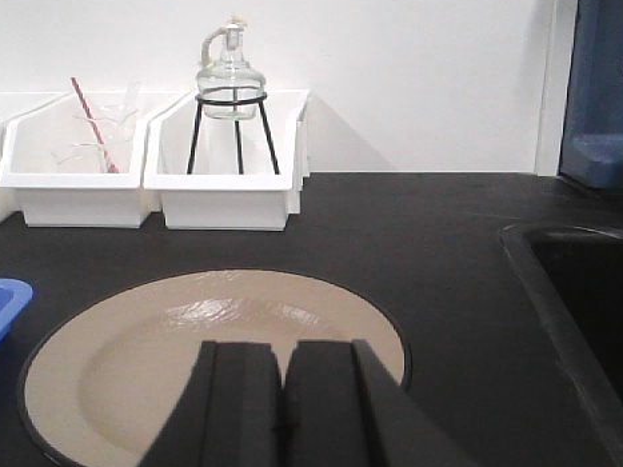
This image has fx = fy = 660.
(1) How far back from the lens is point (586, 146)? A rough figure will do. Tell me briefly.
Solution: 804mm or so.
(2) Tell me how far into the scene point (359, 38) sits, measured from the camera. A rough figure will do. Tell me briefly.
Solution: 830mm or so.
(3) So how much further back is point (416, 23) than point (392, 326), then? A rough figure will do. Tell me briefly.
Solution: by 382mm
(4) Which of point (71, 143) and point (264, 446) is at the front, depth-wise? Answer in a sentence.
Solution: Point (264, 446) is closer to the camera.
